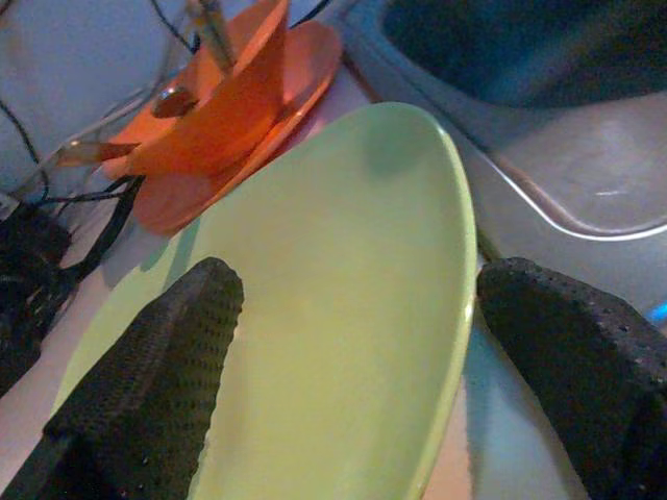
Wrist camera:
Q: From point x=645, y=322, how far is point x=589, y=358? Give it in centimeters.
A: 1 cm
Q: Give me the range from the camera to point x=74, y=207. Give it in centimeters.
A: The camera is 54 cm from point x=74, y=207.
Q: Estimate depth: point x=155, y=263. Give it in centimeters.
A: It's about 24 cm away.
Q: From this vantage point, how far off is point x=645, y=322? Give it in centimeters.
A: Approximately 6 cm.
